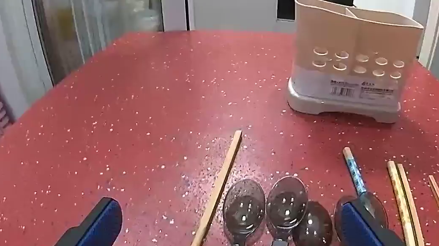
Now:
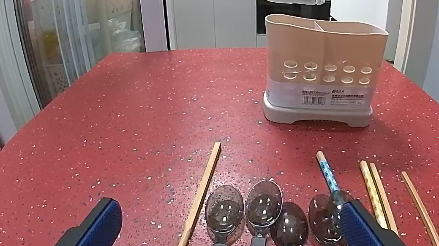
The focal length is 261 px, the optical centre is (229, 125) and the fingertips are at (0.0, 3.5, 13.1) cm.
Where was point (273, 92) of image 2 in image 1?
[299, 79]
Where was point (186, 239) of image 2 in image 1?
[200, 238]
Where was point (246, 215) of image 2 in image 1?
[268, 215]
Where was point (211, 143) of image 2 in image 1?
[231, 131]
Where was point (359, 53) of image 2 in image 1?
[392, 45]
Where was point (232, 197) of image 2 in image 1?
[252, 193]
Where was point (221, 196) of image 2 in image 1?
[241, 191]
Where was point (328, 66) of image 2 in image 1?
[360, 57]
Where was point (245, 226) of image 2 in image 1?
[266, 227]
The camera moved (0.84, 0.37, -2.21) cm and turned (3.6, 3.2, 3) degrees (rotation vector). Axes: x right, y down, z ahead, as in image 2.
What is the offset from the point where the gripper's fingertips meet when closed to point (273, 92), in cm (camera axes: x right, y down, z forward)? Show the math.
In image 1: (299, 79)
Lens distortion: small
Without the rotation = (299, 79) rotated by (-3.6, -3.2, -3) degrees = (281, 93)
Shift in x = 281 - 273 = 8 px, too small to triangulate
Depth by eye ≈ 33.0 cm
Right of the camera ≈ 5.7 cm
Down from the camera ≈ -4.3 cm
From the fingertips = (right, down, depth) - fingertips = (5.7, -4.3, 33.0) - (0.0, 3.5, 13.1) = (5.7, -7.8, 19.9) cm
If I closed now, would that point be between the fingertips? no
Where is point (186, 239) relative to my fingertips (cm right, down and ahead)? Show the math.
In image 1: (200, 238)
Lens distortion: too large to triangulate
Depth by eye ≈ 19.1 cm
Right of the camera ≈ -3.4 cm
Down from the camera ≈ 9.1 cm
From the fingertips = (right, down, depth) - fingertips = (-3.4, 9.1, 19.1) - (0.0, 3.5, 13.1) = (-3.4, 5.6, 6.0) cm
If I closed now, would that point be between the fingertips? no
